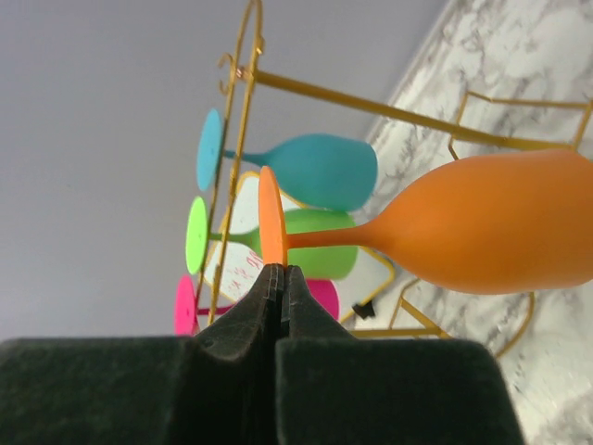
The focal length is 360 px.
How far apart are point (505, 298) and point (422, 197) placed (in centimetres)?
32.7

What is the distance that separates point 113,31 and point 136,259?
459 millimetres

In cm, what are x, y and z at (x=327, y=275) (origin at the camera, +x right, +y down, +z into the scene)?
(3.1, 5.6, 40.0)

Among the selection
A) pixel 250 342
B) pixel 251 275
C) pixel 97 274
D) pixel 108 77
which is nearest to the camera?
pixel 250 342

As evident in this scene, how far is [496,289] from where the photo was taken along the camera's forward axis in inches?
6.53

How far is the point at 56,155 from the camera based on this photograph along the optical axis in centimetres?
55.1

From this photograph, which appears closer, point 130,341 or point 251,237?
point 130,341

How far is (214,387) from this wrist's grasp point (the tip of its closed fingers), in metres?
0.104

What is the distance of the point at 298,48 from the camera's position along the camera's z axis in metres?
0.544

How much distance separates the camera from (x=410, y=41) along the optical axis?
577 millimetres

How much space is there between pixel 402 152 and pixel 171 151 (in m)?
0.383

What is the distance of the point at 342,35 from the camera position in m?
0.546

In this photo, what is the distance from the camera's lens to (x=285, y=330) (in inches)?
3.21

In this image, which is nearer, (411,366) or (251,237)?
(411,366)

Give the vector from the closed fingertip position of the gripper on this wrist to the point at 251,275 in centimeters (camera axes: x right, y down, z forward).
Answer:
(-8.7, 7.8, 55.5)

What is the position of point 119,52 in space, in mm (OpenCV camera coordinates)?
(-241, -231, 479)

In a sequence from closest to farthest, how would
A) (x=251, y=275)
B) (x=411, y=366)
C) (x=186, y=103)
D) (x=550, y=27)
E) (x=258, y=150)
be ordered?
(x=411, y=366), (x=550, y=27), (x=186, y=103), (x=258, y=150), (x=251, y=275)

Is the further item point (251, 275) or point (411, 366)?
point (251, 275)

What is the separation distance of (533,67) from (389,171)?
0.258m

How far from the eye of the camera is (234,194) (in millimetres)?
267

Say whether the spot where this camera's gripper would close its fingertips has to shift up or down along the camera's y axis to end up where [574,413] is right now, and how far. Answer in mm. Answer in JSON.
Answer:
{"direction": "down", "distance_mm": 160}

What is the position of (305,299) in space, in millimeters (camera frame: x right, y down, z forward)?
(2, 21, 101)

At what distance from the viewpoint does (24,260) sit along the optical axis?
2.238 feet

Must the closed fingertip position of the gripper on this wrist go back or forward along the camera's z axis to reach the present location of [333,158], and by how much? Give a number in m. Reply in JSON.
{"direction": "forward", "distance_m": 0.211}

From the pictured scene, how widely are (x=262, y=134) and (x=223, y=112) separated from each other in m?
0.082

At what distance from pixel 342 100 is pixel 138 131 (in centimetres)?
38.7

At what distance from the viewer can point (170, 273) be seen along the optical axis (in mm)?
834
